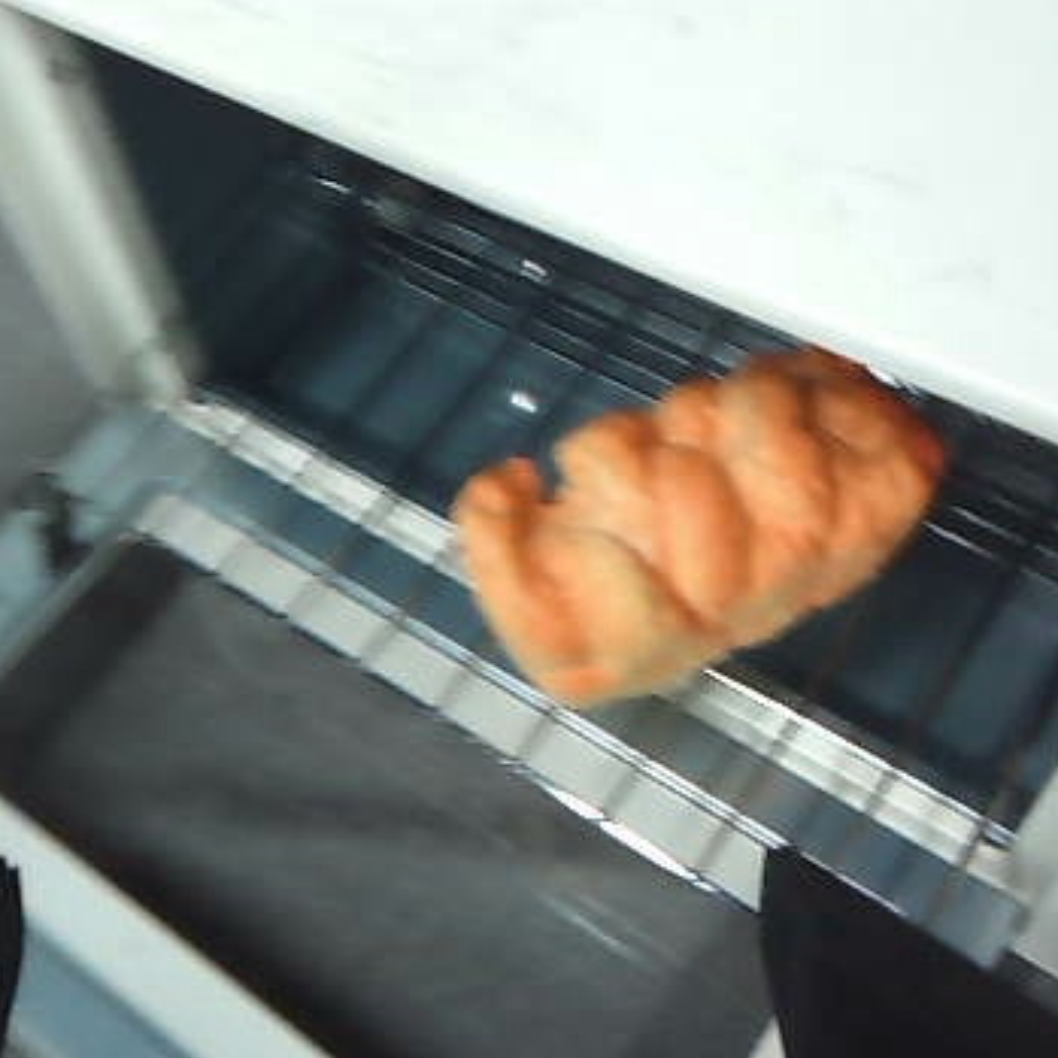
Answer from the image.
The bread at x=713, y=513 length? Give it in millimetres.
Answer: 103 millimetres
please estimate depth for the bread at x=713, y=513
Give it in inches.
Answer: 11.4 inches
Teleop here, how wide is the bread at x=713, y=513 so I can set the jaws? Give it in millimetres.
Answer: 57 millimetres
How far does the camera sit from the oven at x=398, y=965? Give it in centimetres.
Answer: 37.0 centimetres
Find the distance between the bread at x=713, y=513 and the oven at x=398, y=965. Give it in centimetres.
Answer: 15.8 centimetres
